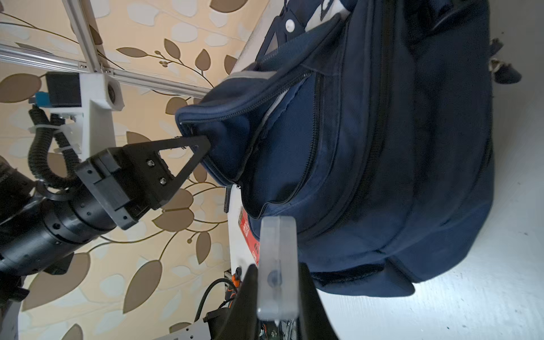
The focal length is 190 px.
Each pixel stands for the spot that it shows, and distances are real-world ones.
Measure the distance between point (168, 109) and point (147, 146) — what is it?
685 millimetres

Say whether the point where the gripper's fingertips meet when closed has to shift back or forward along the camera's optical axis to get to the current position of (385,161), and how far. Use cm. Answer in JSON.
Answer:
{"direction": "forward", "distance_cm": 3.8}

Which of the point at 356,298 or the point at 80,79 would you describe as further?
the point at 356,298

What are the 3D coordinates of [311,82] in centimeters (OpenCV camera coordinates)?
(3.1, -7.2, 17.8)

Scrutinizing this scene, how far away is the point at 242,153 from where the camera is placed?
0.259m

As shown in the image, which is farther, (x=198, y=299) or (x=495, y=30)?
(x=198, y=299)

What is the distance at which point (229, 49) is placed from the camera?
666 mm

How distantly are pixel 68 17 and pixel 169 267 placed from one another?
74.7cm

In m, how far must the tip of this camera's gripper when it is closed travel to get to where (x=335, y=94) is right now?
0.119

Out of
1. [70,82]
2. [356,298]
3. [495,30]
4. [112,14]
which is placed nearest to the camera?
[495,30]

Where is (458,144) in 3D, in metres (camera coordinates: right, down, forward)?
(0.133, -0.014, 0.141)

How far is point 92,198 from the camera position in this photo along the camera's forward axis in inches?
7.28

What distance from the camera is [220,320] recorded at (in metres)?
0.063

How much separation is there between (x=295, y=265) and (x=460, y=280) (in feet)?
0.695

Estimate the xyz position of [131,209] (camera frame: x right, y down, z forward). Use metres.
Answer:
(-0.146, 0.042, 0.188)

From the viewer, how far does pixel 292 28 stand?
10.25 inches

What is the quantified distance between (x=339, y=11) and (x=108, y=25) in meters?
0.690

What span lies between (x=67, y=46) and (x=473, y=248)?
39.57 inches

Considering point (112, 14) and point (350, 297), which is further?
point (112, 14)

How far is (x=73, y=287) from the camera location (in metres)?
0.548

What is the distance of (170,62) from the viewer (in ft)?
2.252

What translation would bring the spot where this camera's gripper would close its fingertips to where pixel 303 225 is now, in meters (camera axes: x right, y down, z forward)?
(0.023, -0.003, 0.066)

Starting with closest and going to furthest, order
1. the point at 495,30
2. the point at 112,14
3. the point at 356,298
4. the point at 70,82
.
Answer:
1. the point at 495,30
2. the point at 70,82
3. the point at 356,298
4. the point at 112,14

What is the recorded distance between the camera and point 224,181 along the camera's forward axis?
0.852 ft

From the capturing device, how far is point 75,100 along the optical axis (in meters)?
0.189

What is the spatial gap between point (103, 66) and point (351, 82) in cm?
88.0

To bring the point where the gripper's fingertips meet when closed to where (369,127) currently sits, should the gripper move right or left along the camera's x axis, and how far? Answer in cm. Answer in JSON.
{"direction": "right", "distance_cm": 6.1}
